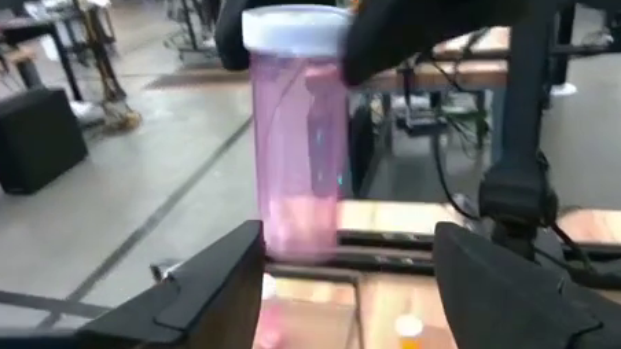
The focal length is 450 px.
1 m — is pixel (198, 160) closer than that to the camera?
No.
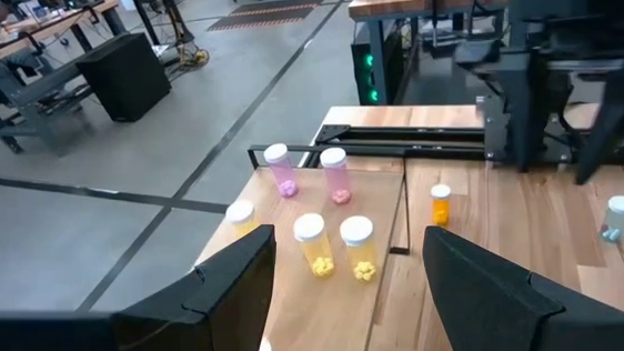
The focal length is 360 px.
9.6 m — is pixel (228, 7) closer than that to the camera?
Yes.
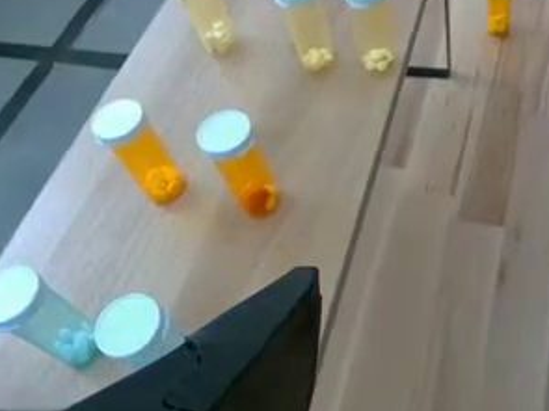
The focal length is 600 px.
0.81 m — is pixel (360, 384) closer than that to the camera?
Yes.
